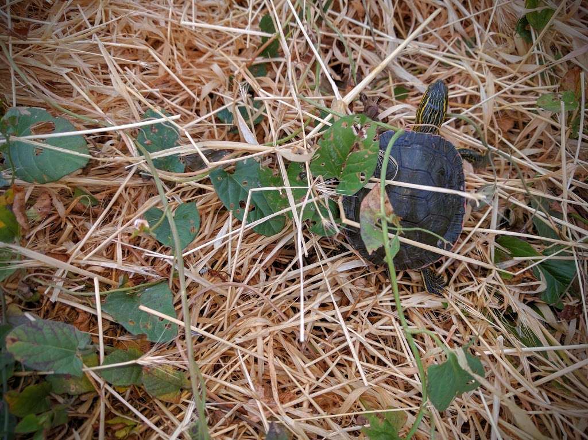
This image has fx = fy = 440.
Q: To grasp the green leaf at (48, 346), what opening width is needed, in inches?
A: Probably around 1.4 in.
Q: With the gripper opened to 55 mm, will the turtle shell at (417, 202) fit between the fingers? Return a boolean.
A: False
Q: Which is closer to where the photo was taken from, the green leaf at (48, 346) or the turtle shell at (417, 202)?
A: Closer: the green leaf
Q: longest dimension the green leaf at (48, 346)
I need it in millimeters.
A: 54 mm, roughly.
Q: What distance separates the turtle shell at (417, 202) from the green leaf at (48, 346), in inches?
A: About 12.2 in apart.
